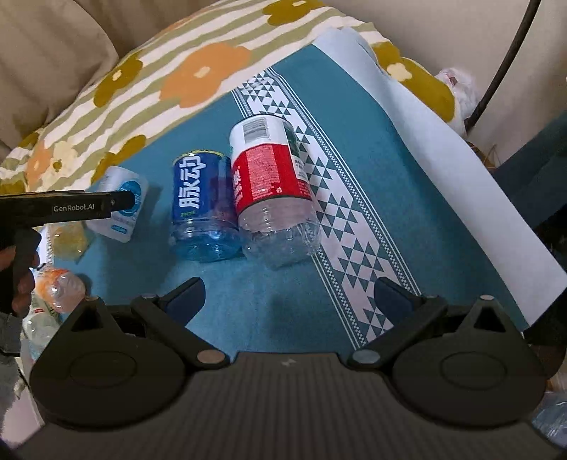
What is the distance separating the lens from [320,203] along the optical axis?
24.6 centimetres

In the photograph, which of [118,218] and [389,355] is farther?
[118,218]

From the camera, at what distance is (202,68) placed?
2.196 ft

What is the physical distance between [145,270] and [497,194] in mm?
346

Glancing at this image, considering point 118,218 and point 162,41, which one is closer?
point 118,218

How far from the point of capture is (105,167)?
24.81 inches

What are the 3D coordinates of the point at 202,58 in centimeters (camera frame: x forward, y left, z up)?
(68.7, 26.6, 49.5)

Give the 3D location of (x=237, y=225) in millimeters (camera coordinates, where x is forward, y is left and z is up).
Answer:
(214, 41, -7)

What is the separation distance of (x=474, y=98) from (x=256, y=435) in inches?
31.05

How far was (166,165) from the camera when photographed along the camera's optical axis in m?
0.310

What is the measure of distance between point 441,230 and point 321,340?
0.462ft

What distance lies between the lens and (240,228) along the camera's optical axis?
20.6cm

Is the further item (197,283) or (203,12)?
(203,12)

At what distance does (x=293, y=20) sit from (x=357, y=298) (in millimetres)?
810

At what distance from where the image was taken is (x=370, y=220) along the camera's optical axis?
9.01 inches

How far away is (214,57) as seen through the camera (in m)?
0.674

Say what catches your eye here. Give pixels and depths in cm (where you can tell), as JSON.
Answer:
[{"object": "blue-labelled cup", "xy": [203, 209], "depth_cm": 20.1}, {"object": "red-and-white-labelled cup", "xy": [274, 191], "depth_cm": 19.1}, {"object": "black cable", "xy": [503, 63]}, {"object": "white paper strip", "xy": [425, 149], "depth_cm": 19.3}]

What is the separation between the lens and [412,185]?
0.228 meters
